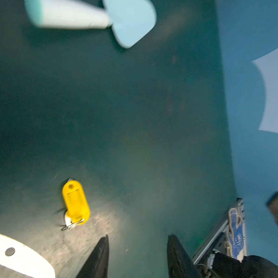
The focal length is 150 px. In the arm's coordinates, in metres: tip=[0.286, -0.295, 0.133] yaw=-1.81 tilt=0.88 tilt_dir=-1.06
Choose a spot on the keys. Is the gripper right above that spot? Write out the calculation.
Keys: at (76, 203)
Going straight down, the gripper lands at: (67, 210)
Error right in the picture ≈ 0.008 m
Error up in the picture ≈ 0.006 m
Picture right, in the arm's axes = (cos(yaw), sin(yaw)) = (cos(-1.81), sin(-1.81)) = (-0.237, -0.972)
Picture up, in the arm's axes = (-sin(yaw), cos(yaw)) = (0.972, -0.237)
Move = error right × picture right + error up × picture up = 0.008 × (-0.237, -0.972) + 0.006 × (0.972, -0.237) = (0.004, -0.009) m
Goal = tip + move = (0.286, -0.295) + (0.004, -0.009) = (0.290, -0.304) m
Distance to move = √(0.004² + (-0.009)²) = 0.010 m
Lined up (within 0.02 m)? 0.010 < 0.02, so yes
